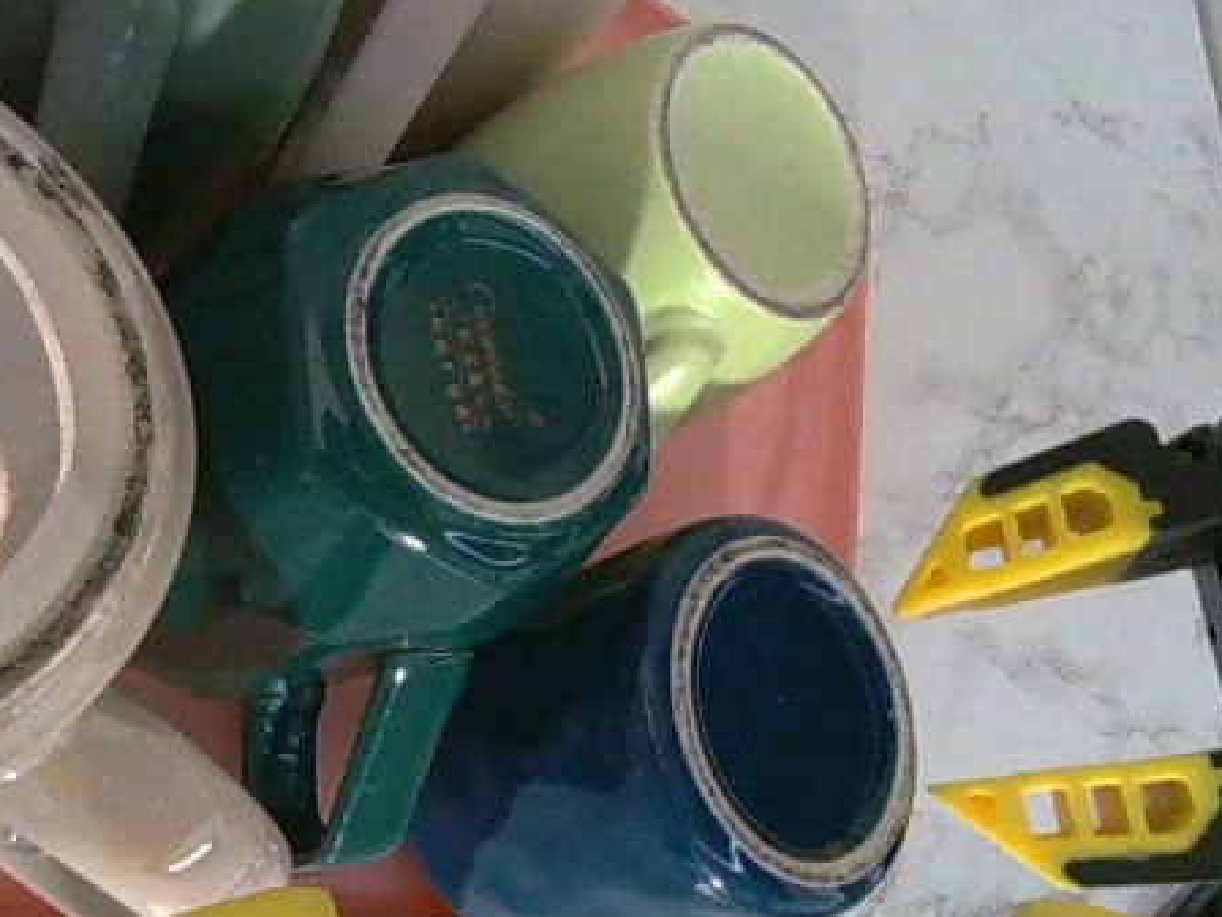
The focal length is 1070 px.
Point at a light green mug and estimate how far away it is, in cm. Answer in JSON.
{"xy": [698, 159], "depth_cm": 19.0}
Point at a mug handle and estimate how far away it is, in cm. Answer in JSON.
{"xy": [115, 17], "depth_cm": 14.5}
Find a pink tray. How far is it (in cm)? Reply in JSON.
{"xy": [774, 453], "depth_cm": 34.2}
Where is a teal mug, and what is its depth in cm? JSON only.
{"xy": [412, 357], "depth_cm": 14.0}
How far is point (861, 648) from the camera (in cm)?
22.7
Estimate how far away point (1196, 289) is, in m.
0.575
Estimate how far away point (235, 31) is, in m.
0.157
